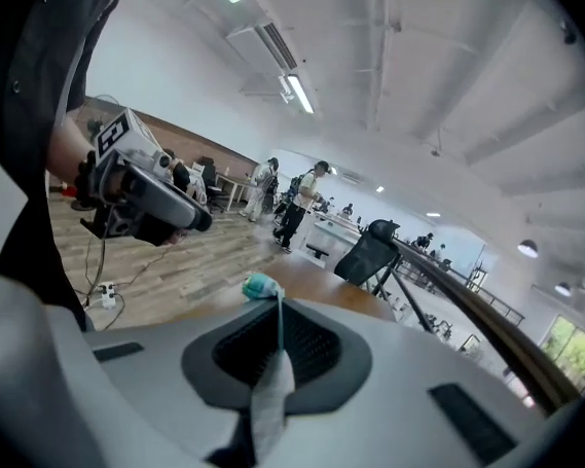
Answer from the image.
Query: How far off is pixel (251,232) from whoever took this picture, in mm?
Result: 2852 millimetres
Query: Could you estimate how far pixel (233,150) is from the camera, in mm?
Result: 3338 millimetres
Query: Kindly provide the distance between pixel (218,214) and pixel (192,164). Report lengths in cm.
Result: 122.4 centimetres
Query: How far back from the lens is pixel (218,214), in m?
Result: 2.989 metres
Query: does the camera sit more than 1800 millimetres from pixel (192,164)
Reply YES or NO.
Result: YES
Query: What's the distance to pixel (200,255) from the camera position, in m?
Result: 1.597 metres
